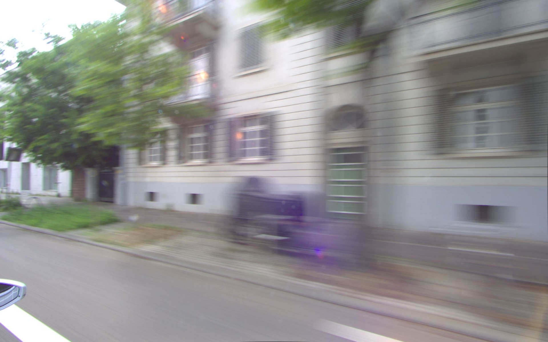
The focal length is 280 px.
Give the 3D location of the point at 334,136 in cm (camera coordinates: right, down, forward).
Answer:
(201, -129, 939)

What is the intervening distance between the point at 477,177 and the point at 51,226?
12.3m

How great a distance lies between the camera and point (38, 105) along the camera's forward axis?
1280 cm

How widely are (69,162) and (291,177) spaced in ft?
51.6

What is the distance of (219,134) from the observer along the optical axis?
1154cm

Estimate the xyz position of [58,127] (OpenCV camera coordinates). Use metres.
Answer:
(-11.42, -2.46, 14.80)

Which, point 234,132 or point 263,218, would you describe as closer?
point 263,218

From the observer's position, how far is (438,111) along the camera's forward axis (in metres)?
7.58

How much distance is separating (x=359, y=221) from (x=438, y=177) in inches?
184

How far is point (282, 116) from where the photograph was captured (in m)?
9.94

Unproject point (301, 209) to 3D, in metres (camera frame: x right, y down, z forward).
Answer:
(0.48, 0.57, 4.97)

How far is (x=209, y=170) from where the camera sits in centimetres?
1181

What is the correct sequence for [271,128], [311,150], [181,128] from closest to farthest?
[311,150]
[271,128]
[181,128]

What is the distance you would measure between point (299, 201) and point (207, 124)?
8091mm

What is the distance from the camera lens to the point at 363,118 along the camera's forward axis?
4.16 m

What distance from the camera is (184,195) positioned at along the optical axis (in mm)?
12585

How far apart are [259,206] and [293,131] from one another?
15.6ft

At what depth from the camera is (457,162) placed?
7.39m

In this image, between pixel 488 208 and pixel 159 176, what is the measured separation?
12873mm

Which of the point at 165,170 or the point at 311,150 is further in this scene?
the point at 165,170

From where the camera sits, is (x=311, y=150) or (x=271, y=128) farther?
(x=271, y=128)

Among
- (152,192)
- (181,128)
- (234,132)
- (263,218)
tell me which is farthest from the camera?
(152,192)

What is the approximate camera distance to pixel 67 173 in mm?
22734
